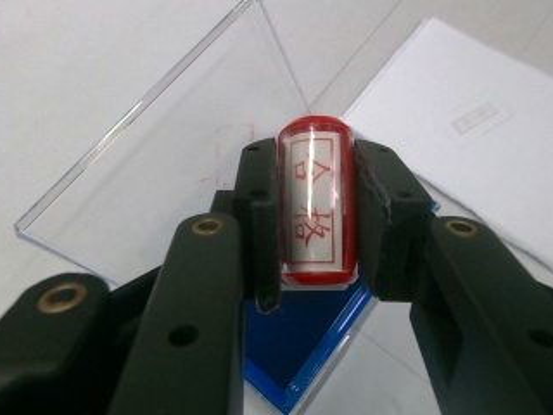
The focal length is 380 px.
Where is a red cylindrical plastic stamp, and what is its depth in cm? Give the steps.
Pixel: (315, 139)
Edge pixels: (314, 116), (320, 284)
Size in pixels = √((320 − 314)² + (284 − 116)²) = 168 px
True size ≈ 4.8 cm
Distance from the camera = focal length × true size / size in pixels = 380 × 4.8 / 168 = 10.9 cm
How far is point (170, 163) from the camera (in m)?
0.242
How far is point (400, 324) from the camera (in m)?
0.199
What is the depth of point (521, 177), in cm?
21.9
